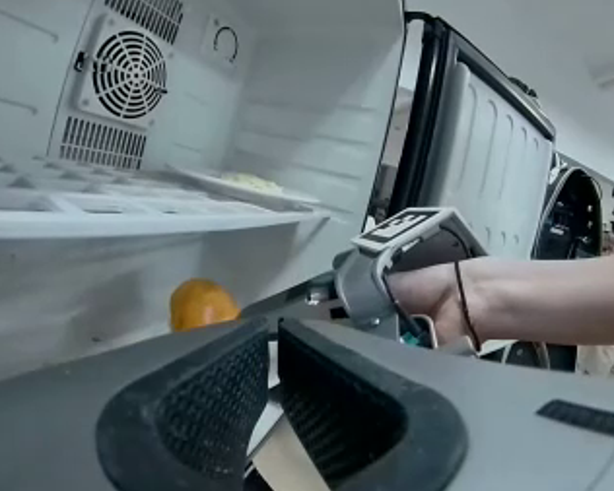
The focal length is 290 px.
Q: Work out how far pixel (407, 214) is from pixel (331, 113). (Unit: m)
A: The distance is about 0.152 metres.
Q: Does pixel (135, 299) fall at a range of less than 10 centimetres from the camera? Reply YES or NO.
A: NO
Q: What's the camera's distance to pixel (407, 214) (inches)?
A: Approximately 9.2 inches.
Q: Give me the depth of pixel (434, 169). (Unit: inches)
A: I'd estimate 11.8 inches.
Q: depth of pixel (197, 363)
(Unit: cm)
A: I'd estimate 7.9 centimetres.
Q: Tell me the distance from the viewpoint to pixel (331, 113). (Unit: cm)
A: The camera is 30.6 centimetres from pixel (331, 113).
